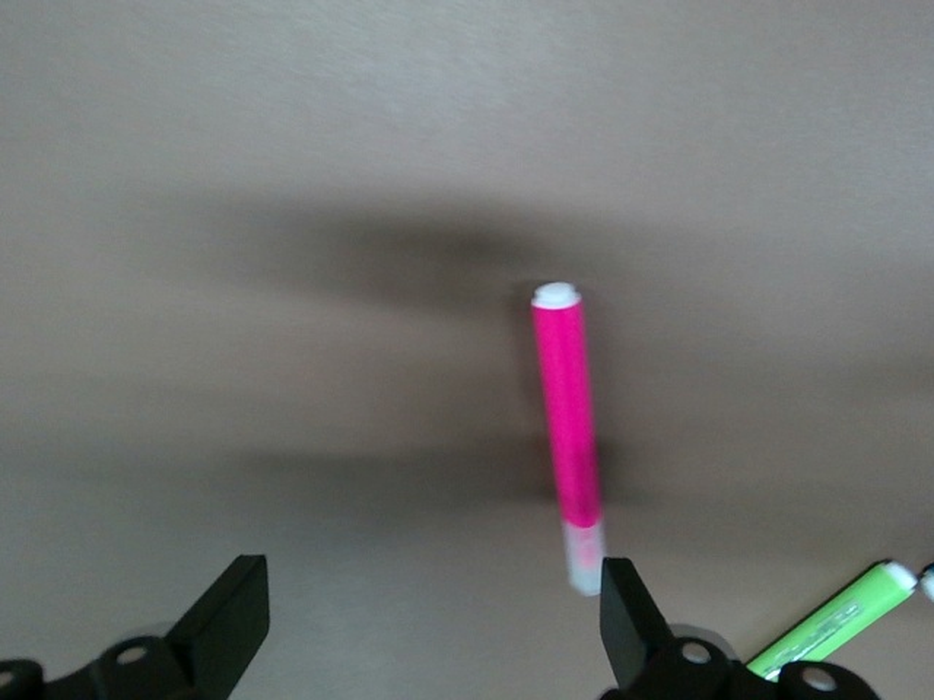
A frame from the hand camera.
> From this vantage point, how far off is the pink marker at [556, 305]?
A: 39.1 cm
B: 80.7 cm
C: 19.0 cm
C
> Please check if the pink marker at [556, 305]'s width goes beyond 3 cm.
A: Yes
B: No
B
